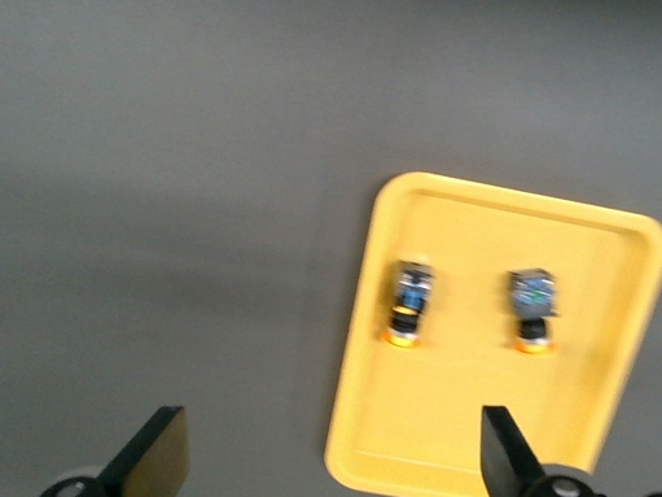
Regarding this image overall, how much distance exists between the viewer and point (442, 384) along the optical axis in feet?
1.67

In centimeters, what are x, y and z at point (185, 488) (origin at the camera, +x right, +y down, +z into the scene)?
(-16.2, 26.8, 56.7)

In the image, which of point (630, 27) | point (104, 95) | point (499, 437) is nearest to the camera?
point (499, 437)

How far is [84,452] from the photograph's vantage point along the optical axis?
0.56 m

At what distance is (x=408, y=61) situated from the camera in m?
0.43

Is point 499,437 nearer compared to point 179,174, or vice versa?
point 499,437

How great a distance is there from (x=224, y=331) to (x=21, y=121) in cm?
27.1

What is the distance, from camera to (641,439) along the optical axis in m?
0.51

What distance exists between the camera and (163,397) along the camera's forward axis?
538 mm

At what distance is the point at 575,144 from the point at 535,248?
10.0 cm

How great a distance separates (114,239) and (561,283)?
434mm

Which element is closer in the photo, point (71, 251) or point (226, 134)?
point (226, 134)

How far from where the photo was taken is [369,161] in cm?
45.6

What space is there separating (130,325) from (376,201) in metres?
0.28

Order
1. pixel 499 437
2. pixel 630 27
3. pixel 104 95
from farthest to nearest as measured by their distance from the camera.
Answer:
1. pixel 104 95
2. pixel 630 27
3. pixel 499 437

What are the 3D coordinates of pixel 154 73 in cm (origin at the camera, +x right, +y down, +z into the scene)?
(-15.6, -15.6, 45.2)

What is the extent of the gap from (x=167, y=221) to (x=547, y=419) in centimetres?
43.3

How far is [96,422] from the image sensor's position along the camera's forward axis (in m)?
0.55

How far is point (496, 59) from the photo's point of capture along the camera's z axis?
0.42 m

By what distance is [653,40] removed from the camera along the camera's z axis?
41.1 centimetres

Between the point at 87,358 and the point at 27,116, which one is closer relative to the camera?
the point at 27,116

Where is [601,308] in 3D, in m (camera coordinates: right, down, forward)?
(0.264, 0.058, 0.473)

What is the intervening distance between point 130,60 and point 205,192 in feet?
0.43
